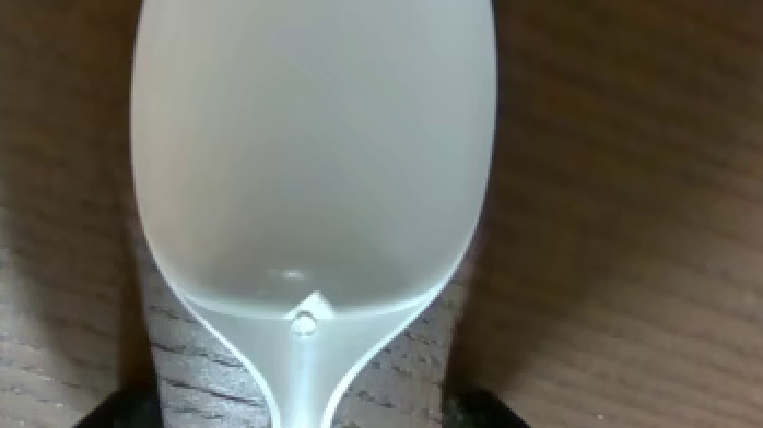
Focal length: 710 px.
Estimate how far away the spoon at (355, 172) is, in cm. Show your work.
Physical span ≈ 3.9 cm
Edge pixels: (134, 172), (486, 172)
Apparent span = 486 − 134 = 352 px
Distance from the camera = focal length × physical span / apparent span = 710 × 3.9 / 352 = 7.9 cm
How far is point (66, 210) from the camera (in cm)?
8.0
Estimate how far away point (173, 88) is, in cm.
7.3
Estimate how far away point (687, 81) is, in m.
0.075
